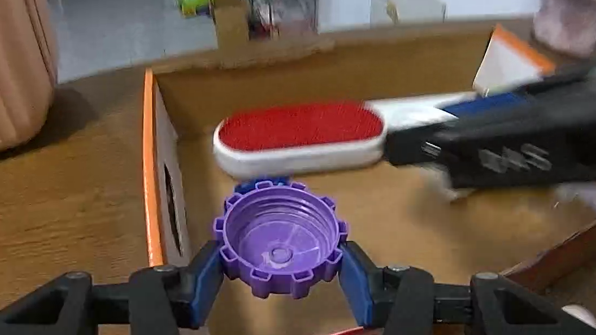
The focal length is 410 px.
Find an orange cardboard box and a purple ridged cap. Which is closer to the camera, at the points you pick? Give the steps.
Orange cardboard box: pixel (152, 168), depth ≈ 20.6 cm
Purple ridged cap: pixel (279, 243), depth ≈ 14.8 cm
Depths: 14.8 < 20.6
Answer: purple ridged cap
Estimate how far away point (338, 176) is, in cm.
29.9
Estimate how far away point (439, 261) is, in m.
0.237
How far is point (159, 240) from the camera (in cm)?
16.9
